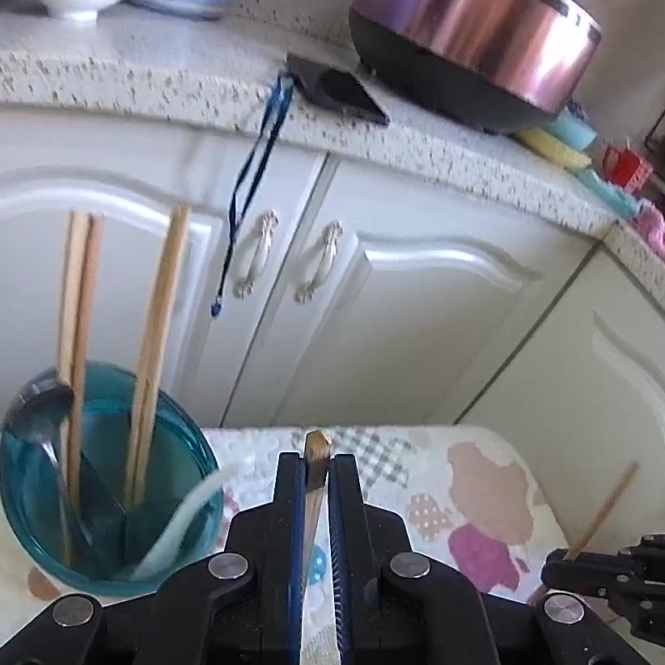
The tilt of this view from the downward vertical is 54°.
